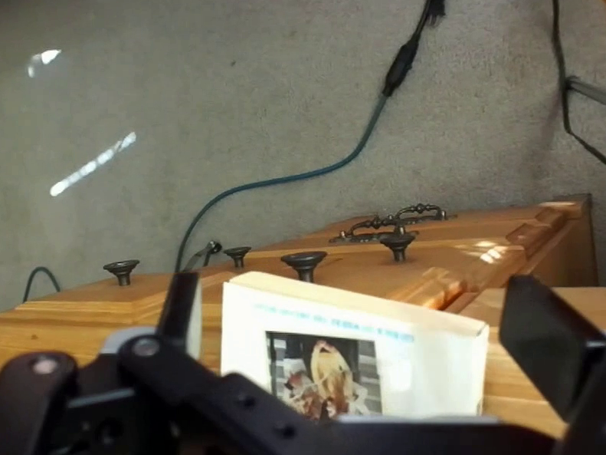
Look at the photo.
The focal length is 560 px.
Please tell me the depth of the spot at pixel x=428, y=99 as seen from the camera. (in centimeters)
97.9 centimeters.
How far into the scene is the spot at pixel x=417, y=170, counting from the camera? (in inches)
39.6 inches.
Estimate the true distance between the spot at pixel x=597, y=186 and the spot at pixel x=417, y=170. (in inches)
10.6 inches.
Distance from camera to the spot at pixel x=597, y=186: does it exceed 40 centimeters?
Yep.
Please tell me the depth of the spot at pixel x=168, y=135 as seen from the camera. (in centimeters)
131.7 centimeters.
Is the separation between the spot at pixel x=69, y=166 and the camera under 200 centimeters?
Yep.
